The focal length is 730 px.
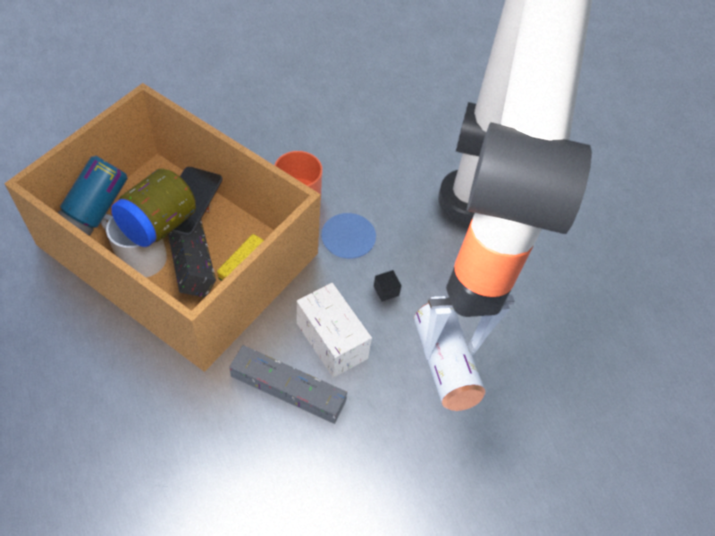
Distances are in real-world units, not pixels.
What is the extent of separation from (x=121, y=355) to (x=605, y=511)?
79.7cm

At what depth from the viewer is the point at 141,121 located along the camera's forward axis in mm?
1330

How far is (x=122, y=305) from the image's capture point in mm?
1213

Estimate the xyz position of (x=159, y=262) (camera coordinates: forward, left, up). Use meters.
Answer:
(1.262, 0.343, 0.010)

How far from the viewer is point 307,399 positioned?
112.7cm

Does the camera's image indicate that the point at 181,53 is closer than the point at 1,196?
No

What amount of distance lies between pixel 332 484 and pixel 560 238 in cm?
63.7

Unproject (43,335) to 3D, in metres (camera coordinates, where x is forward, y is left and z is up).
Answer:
(1.198, 0.517, -0.111)

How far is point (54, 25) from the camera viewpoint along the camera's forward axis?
160.9 cm

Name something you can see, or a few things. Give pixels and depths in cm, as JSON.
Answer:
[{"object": "cube", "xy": [387, 285], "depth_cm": 125.6}, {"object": "box", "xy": [288, 384], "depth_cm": 113.9}, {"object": "coaster", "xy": [349, 235], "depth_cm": 134.7}]

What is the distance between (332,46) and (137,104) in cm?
52.2

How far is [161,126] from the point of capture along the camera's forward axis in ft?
4.386

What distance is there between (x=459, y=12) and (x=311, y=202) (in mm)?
818

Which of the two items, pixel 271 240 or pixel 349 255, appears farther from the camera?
pixel 349 255

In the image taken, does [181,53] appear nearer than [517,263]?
No

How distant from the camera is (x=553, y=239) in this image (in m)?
1.380

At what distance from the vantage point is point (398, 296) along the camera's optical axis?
4.219ft

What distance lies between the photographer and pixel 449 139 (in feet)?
4.932
